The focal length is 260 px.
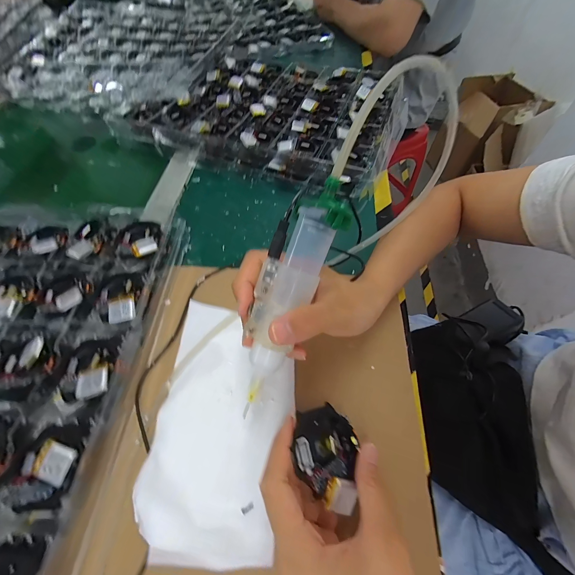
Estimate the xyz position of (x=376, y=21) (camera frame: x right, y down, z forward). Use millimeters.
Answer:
(191, -574, 568)

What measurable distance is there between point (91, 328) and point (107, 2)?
3.329 ft

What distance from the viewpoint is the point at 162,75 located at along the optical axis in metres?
0.475

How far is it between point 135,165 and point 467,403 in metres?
0.646

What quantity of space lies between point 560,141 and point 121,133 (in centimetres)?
112.5

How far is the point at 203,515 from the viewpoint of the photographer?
18.9 centimetres

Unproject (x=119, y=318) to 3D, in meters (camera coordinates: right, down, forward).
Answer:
(-0.155, 0.029, 0.242)

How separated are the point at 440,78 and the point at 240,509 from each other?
1.172 metres

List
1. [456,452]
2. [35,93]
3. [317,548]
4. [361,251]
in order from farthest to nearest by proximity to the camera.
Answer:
[35,93] > [456,452] > [361,251] > [317,548]

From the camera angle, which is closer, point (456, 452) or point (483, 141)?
point (456, 452)

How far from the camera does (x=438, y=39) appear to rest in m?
0.682

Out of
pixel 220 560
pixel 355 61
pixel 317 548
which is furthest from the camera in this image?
pixel 355 61

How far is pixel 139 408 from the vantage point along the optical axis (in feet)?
0.751

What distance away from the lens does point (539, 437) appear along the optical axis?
28.2cm

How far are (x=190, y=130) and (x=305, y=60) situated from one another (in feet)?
1.417

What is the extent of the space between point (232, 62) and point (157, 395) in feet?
1.984

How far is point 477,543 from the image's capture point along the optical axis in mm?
302

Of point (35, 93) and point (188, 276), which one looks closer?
point (188, 276)

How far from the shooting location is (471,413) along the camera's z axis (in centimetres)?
31.4

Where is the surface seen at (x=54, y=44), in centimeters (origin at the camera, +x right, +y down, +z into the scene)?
(-53.3, -55.6, 60.2)

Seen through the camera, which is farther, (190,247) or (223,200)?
(223,200)

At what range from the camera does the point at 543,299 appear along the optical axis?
79.2cm

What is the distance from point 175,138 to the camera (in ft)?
1.316
